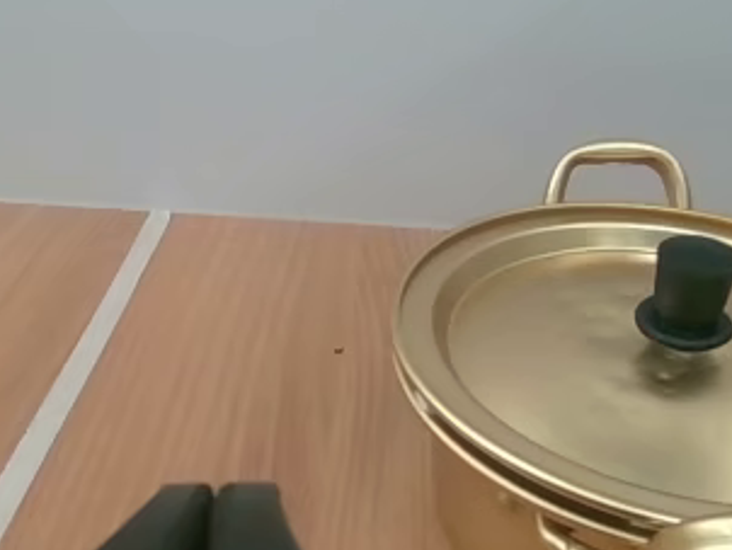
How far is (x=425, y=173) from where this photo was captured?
19.30 inches

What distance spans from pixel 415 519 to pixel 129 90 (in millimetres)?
277

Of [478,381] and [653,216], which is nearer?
[478,381]

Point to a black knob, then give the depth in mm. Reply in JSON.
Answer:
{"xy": [689, 289], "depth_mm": 269}

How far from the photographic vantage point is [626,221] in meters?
0.343

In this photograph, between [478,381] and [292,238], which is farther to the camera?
[292,238]

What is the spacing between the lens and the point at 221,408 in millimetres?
374

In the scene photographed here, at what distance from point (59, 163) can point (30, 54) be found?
61 millimetres

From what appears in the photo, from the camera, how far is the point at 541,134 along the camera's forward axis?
1.559ft

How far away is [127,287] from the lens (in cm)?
45.6

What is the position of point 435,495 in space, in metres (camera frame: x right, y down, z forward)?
(0.023, 0.074, 0.318)

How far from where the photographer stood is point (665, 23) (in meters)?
0.443

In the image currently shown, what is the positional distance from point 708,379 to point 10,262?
345mm

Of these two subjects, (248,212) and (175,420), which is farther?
(248,212)

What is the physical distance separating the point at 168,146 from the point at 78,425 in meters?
0.188

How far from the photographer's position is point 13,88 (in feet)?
1.600

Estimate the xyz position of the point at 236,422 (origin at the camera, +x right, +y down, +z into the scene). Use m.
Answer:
(-0.051, 0.058, 0.366)

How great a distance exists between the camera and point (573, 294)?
1.009ft
